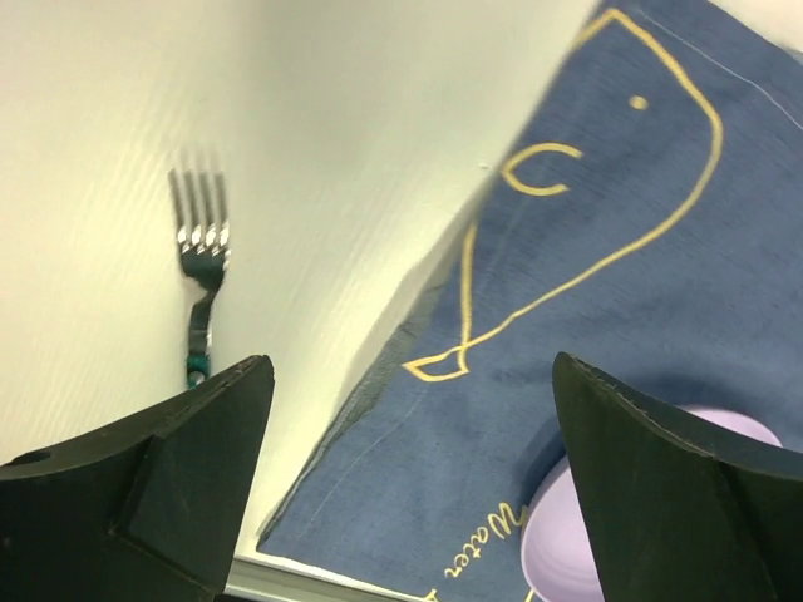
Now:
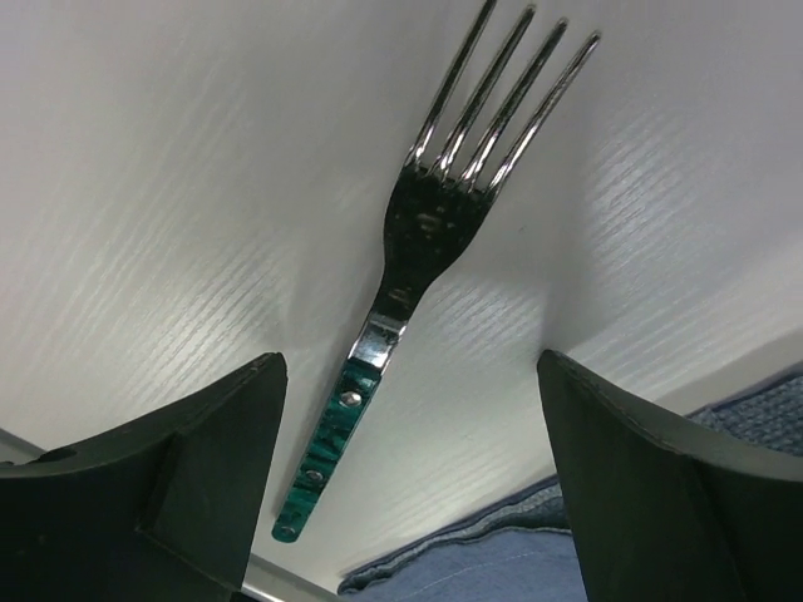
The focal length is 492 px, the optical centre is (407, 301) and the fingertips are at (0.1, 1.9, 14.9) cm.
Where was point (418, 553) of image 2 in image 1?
[295, 492]
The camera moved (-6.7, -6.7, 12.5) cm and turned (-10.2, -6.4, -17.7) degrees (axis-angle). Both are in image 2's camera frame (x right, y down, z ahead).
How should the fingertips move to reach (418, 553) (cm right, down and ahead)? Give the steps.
Match in image 1: (295, 492)
Lens distortion: small
Corrected for the turn = (295, 492) rotated by (10.2, 6.4, 17.7) degrees = (319, 363)
Shift in y = 363 - 553 = -190 px
Pixels from centre = 363 - 301 = 62 px
Depth = (focal length * move down - pixels from centre * move ahead) / shift = (492 * (-6.7) - 62 * 12.5) / (-190) = (-3296.4 - 775) / (-190) = -4071.4 / (-190) = 21.4 cm
Right of the camera = (x - centre x) * depth / focal length = (418 - 407) * 21.4 / 492 = 0.5 cm
Down from the camera = (y - centre y) * depth / focal length = (553 - 301) * 21.4 / 492 = 11.0 cm
Offset = (right, down, depth) - fingertips = (0.5, 11.0, 21.4) - (0.1, 1.9, 14.9) = (0.4, 9.1, 6.5) cm
Between the fingers? no
